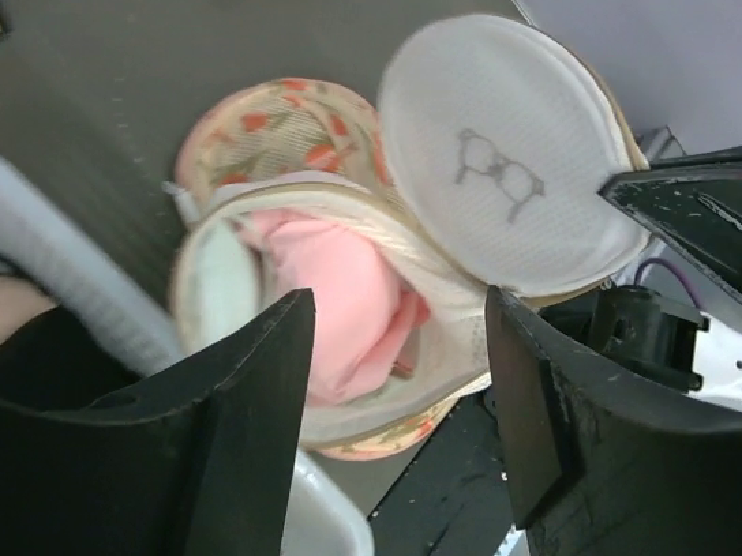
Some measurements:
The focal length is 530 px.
Q1. Based on this wrist cam shot, is the white basket at [3, 218] left of where the TCP is now?
A) No B) Yes
A1. B)

Q2. Distance the end effector must still advance to draw even with the white basket at [3, 218]?
A) 48.2 cm B) 101.0 cm C) 11.0 cm D) 23.0 cm
A2. C)

